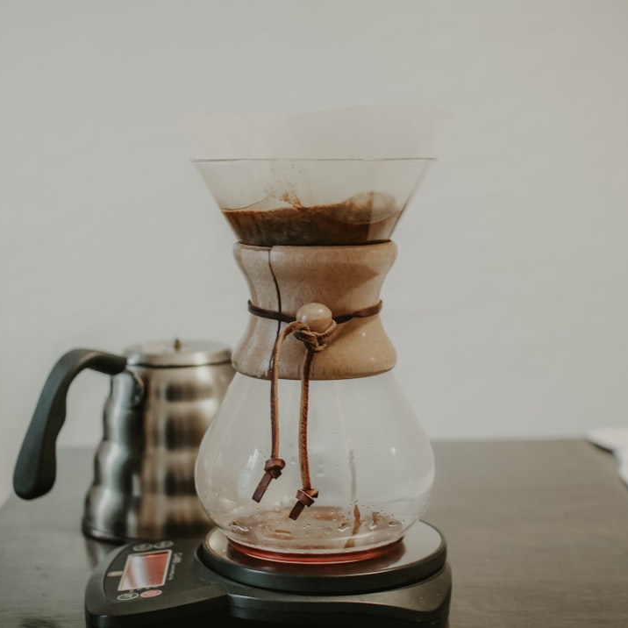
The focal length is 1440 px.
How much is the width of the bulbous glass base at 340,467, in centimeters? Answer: About 13.1 cm
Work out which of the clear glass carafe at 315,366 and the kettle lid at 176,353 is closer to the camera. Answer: The clear glass carafe
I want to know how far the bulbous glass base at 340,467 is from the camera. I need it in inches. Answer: About 30.7 in
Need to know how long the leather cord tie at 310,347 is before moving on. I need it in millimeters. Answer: About 114 mm
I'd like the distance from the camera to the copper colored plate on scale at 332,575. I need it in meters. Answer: About 0.760 m
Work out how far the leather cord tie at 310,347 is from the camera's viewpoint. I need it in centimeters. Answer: About 76.5 cm
